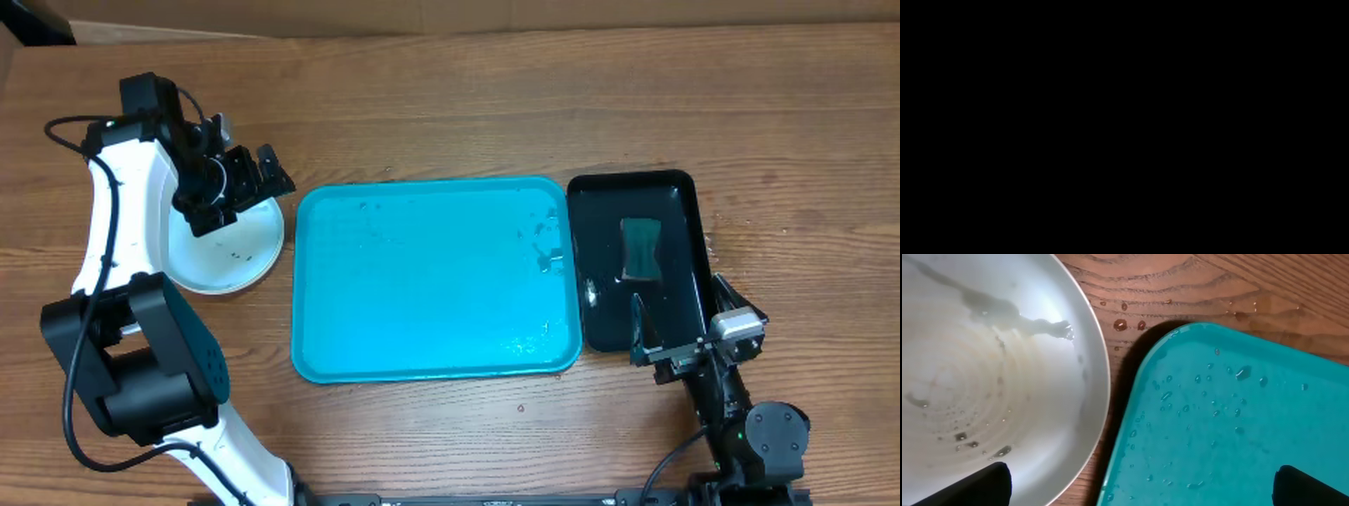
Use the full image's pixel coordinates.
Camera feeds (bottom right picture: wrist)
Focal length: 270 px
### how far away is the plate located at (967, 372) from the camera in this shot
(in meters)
approx. 0.154 m

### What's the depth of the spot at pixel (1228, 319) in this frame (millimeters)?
approx. 204 mm

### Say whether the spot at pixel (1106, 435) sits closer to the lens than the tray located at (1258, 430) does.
yes

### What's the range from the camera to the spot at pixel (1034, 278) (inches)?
approx. 5.7 in

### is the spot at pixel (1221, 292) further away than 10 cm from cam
yes

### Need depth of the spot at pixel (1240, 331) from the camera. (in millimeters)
approx. 210 mm

